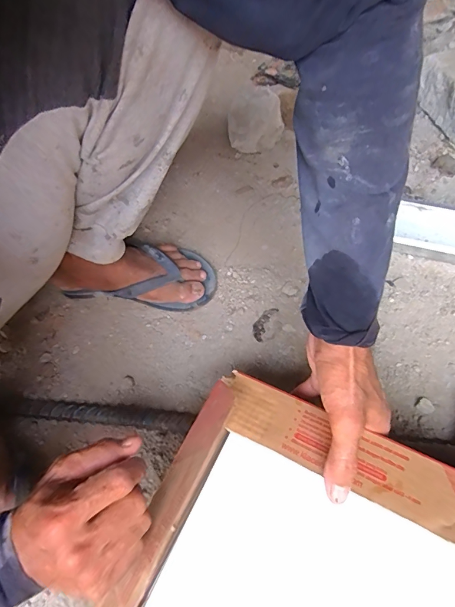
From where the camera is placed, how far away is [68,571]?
26.0 cm

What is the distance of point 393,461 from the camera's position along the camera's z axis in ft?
1.06

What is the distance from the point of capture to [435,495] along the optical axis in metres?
0.30

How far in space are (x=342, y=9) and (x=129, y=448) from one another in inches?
13.25

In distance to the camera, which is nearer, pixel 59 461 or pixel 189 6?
pixel 189 6

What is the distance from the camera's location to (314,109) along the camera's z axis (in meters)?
0.28

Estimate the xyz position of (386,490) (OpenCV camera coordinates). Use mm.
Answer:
(127, 149, 305)

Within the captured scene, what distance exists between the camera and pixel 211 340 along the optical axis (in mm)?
540

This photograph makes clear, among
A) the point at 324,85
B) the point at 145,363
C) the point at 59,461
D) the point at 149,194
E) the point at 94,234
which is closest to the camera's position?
the point at 324,85

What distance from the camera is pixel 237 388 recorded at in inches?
14.94

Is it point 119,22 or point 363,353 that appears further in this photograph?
point 363,353

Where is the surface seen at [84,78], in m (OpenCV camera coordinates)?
(-0.090, -0.141, 0.240)

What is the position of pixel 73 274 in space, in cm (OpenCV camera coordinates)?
(-21.9, -4.1, 54.3)

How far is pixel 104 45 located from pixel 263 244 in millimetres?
423

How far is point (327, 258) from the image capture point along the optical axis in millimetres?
300

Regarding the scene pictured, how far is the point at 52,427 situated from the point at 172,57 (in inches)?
17.82

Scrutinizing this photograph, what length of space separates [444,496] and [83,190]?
1.332 ft

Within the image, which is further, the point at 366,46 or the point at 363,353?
the point at 363,353

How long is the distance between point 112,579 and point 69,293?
0.42 m

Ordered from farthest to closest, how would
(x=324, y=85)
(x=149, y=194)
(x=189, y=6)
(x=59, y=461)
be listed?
1. (x=149, y=194)
2. (x=59, y=461)
3. (x=324, y=85)
4. (x=189, y=6)

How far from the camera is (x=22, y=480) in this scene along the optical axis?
42.8 centimetres

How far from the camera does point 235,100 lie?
0.73 metres

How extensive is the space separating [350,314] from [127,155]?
0.726 feet
